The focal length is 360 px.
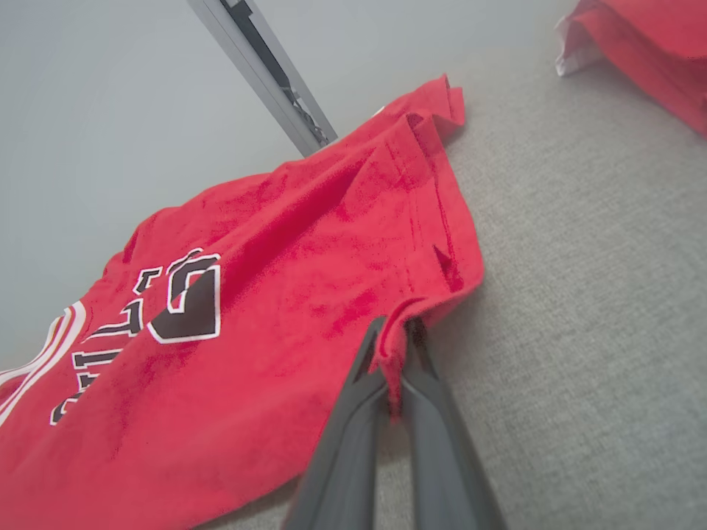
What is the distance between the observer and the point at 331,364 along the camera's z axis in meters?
0.149

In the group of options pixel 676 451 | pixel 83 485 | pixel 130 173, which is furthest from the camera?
pixel 130 173

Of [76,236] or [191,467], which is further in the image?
[76,236]

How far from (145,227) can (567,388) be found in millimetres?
333

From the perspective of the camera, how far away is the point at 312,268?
0.670 feet

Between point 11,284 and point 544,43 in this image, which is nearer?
point 544,43

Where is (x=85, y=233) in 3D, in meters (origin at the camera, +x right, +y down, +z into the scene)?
(-0.478, -0.054, 0.700)

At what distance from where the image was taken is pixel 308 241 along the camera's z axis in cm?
22.5

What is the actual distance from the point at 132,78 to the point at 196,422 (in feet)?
1.899

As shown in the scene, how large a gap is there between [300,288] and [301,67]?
503mm

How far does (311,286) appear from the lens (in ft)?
0.631

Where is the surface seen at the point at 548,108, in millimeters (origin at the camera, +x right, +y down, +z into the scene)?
(108, -87, 197)

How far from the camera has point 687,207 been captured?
4.73 inches

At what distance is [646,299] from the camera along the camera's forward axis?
4.24 inches

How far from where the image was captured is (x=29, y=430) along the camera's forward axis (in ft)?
0.812

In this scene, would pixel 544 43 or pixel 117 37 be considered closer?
pixel 544 43

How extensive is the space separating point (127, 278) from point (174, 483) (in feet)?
0.780

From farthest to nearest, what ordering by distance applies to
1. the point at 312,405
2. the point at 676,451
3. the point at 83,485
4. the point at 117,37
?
the point at 117,37, the point at 83,485, the point at 312,405, the point at 676,451

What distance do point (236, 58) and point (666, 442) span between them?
2.126 feet

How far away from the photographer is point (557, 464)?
9.3 cm

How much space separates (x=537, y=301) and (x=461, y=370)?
38 mm

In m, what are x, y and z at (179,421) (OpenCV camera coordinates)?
(-0.083, 0.075, 0.177)

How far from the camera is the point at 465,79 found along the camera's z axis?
0.927 feet
